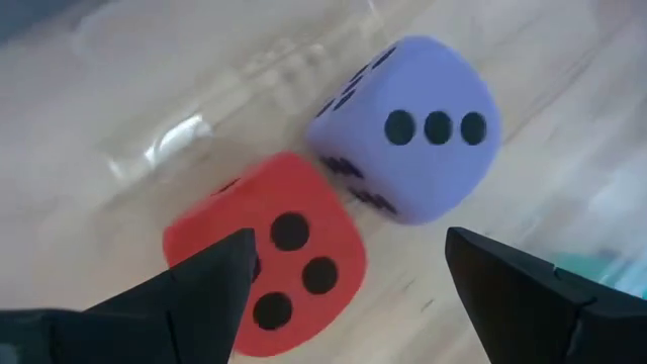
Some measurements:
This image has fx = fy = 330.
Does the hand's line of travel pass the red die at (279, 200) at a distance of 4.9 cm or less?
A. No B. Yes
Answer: B.
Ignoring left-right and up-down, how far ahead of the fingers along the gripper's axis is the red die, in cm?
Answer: 3 cm.
